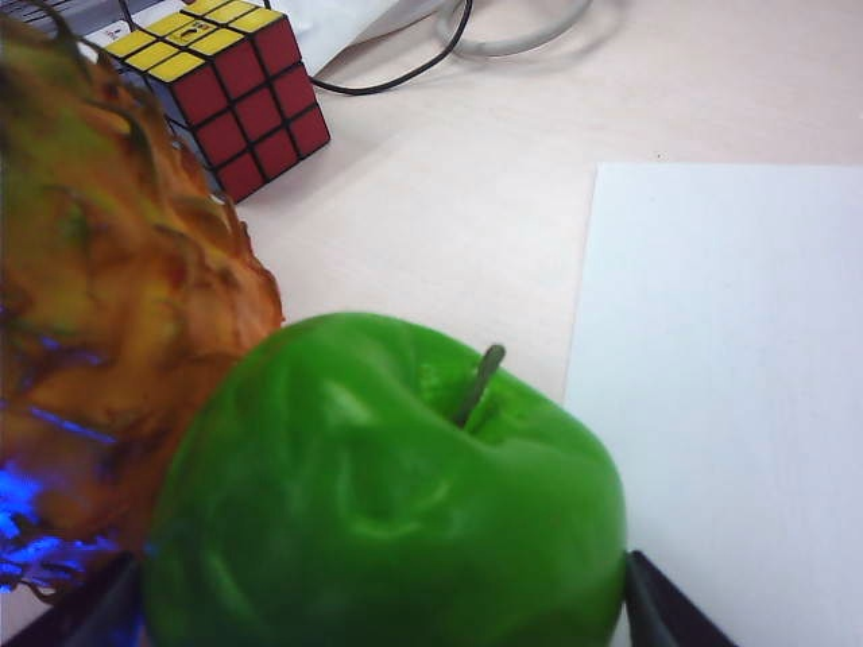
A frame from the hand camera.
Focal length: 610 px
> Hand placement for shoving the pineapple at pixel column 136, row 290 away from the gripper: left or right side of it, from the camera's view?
Right
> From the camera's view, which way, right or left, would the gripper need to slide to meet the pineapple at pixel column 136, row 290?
Left
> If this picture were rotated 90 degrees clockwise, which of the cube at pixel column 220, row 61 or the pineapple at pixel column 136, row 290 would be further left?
The pineapple
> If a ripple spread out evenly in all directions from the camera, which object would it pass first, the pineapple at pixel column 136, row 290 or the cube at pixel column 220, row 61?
The pineapple
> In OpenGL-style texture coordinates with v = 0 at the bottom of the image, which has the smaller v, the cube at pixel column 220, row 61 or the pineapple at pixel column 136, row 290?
The pineapple
